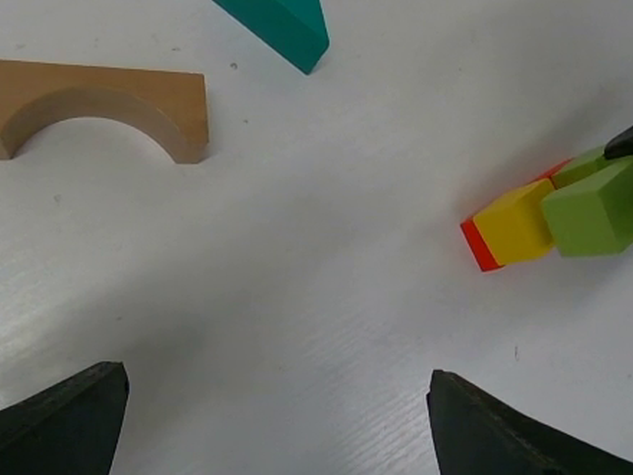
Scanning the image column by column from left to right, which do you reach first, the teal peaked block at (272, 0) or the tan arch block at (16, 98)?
The tan arch block
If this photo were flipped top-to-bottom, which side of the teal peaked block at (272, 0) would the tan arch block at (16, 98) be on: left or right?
Left
